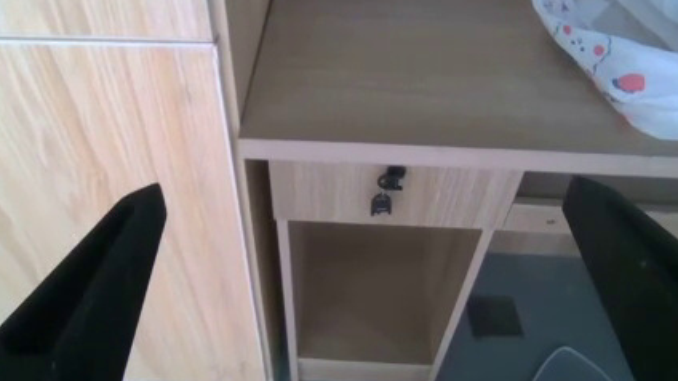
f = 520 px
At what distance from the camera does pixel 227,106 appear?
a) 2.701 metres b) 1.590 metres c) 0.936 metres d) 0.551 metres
d
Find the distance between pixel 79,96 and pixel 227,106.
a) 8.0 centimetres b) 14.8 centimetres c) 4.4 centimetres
b
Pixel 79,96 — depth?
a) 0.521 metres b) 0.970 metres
a
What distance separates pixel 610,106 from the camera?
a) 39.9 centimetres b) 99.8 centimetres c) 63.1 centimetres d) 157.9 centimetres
c
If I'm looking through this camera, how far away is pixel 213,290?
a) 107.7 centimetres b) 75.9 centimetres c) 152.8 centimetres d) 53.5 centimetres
b
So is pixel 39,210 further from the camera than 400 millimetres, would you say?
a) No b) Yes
b
